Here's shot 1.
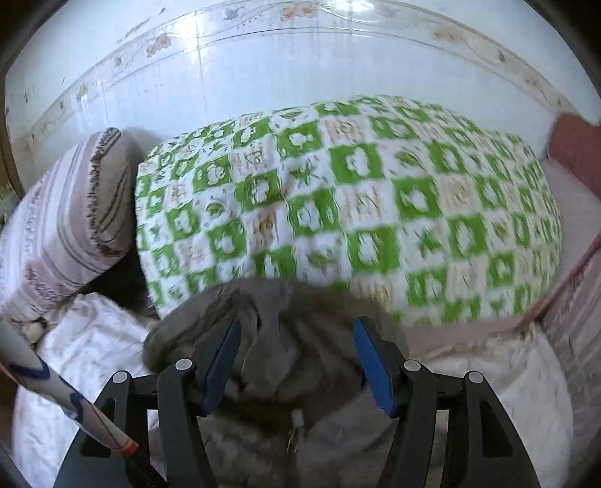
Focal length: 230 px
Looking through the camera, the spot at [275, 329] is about 0.165 m away.
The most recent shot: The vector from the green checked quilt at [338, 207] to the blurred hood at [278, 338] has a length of 0.116 m.
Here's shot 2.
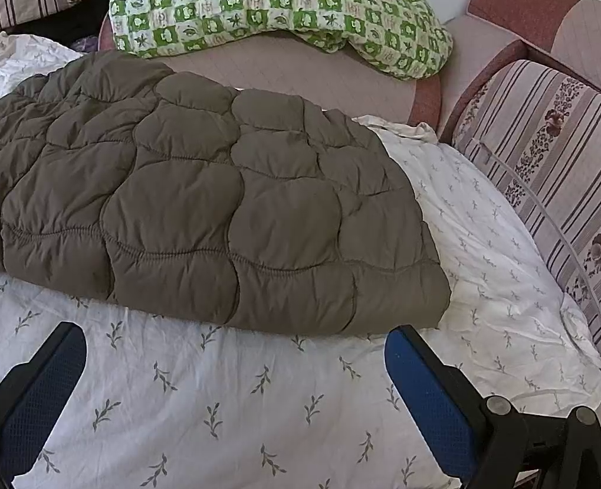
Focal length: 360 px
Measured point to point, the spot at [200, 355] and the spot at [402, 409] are 0.180 m apart.
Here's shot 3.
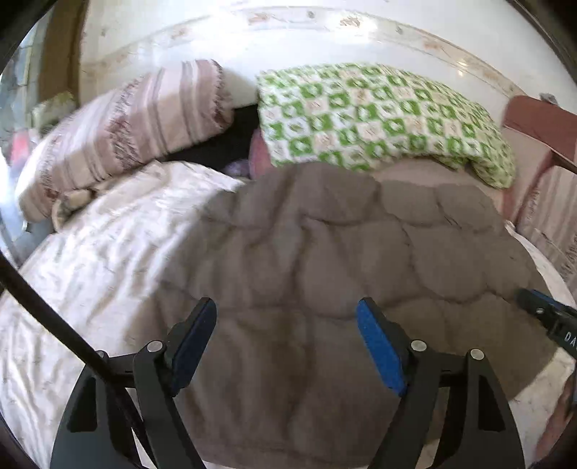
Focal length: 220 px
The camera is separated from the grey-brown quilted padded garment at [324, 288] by 0.159 m.
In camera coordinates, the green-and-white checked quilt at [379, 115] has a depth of 0.347 m.
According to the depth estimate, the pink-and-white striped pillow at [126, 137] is 0.366 m from the camera.
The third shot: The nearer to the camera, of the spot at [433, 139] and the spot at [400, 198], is the spot at [400, 198].
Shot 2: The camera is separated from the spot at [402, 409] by 0.288 m.
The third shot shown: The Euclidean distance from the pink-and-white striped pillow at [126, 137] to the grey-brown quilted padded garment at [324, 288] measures 0.522 m.
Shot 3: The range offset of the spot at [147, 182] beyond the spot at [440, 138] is 0.107 m.
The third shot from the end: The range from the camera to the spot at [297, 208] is 0.196 m.
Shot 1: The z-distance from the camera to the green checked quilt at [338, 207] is 0.186 m.
